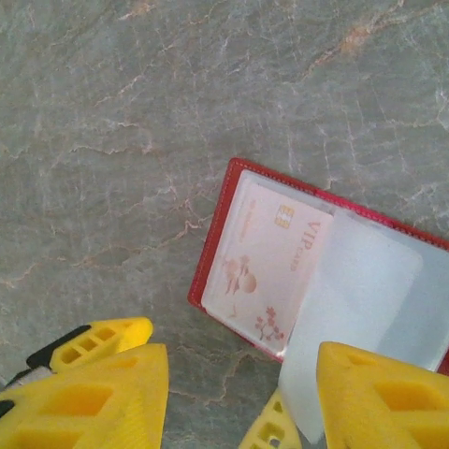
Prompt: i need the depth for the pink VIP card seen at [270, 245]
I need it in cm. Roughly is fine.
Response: 21 cm

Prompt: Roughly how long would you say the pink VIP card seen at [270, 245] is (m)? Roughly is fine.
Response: 0.09 m

